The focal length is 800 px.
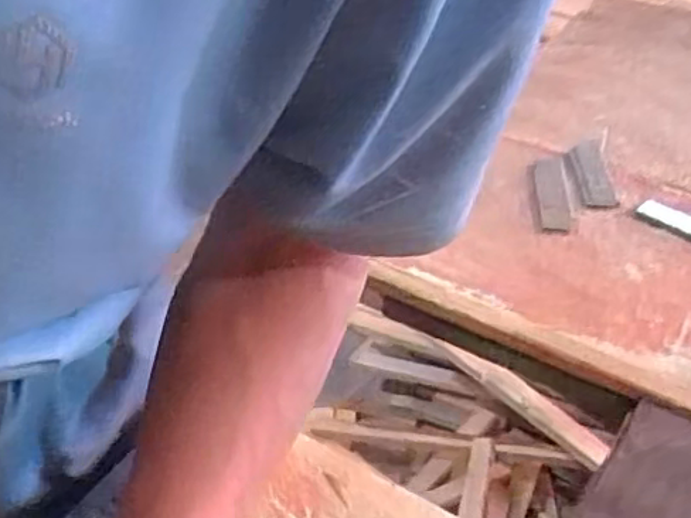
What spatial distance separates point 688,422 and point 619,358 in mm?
64

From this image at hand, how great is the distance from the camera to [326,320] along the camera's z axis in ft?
1.23

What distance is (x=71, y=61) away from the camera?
19.0cm

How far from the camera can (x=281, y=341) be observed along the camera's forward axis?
1.178 ft

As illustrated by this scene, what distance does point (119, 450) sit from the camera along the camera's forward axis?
430 millimetres

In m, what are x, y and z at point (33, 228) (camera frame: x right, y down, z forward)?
(-0.088, -0.008, 0.221)

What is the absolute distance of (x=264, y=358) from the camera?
35.5cm

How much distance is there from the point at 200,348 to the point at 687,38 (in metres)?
0.83

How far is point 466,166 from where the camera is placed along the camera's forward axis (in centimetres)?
33.1

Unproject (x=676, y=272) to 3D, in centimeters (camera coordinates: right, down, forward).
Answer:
(25.4, 1.7, 67.3)

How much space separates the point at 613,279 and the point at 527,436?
0.97 metres

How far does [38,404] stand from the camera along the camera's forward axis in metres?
0.36

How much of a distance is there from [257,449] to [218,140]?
14.9 centimetres

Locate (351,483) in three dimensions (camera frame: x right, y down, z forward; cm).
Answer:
(0.4, 14.1, 48.9)

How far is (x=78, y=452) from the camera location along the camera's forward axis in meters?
0.41

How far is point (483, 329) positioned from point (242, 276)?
28.6cm

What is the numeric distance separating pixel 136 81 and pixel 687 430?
44.8 cm

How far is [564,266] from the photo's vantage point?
667mm
